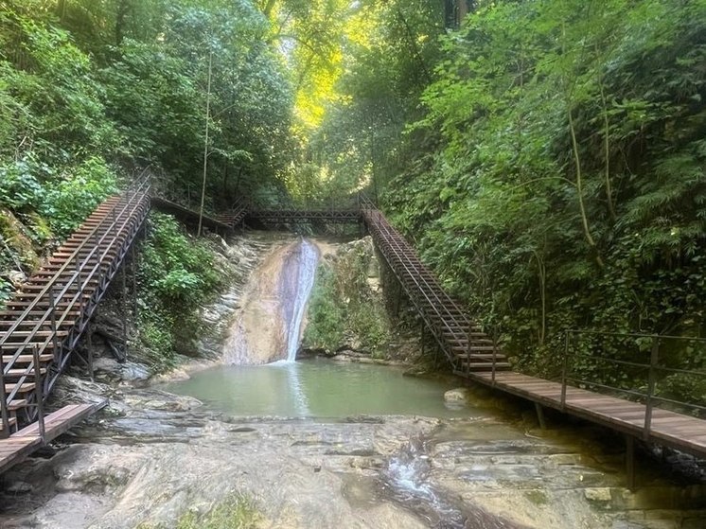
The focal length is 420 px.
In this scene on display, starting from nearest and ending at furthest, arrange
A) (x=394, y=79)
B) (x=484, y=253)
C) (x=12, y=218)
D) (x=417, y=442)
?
(x=417, y=442), (x=12, y=218), (x=484, y=253), (x=394, y=79)

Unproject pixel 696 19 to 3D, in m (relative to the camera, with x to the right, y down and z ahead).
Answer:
(5.58, -3.99, 6.84)

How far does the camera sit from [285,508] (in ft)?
13.9

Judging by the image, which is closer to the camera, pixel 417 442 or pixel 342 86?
pixel 417 442

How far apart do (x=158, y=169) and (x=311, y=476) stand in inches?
665

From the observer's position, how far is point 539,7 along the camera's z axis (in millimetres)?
6988

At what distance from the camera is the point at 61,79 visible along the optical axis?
12688 mm

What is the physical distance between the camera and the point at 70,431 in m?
6.08

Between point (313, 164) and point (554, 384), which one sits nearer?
point (554, 384)

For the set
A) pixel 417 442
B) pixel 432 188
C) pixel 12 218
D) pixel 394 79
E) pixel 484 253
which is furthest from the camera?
pixel 394 79

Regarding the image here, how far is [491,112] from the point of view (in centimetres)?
916

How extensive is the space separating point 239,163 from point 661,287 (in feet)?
65.6

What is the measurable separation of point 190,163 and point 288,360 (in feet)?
38.6

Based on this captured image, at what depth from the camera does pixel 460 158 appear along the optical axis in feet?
49.3

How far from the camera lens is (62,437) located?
5.87m

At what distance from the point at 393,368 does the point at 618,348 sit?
22.2 ft

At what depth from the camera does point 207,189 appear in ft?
71.7

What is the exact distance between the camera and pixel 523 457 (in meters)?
5.43

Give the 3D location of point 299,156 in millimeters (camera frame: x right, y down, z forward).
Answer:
(-3239, -6535, 25469)

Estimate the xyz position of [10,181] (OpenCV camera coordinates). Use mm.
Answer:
(-7597, -1849, 9336)

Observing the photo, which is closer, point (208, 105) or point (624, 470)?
point (624, 470)

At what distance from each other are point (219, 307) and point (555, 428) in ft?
36.8

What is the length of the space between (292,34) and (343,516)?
32.5 meters
